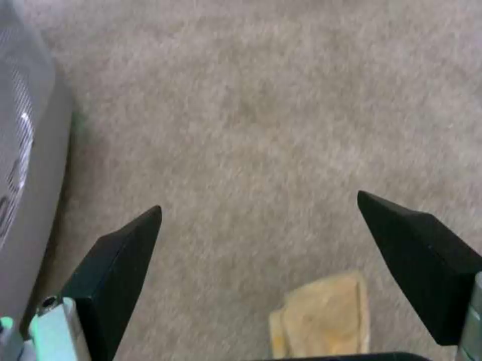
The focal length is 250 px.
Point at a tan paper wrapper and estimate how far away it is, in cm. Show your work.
Pixel: (322, 316)
Edge pixels: (268, 320), (369, 310)
Apparent span = √((369 - 268)² + (320 - 310)²) = 101 px
True span ≈ 7.5 cm
Depth = focal length · true span / apparent span = 250 · 7.5 / 101 = 18.6 cm
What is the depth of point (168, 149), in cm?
27.9
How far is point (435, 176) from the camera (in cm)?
24.8
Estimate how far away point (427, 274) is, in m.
0.083
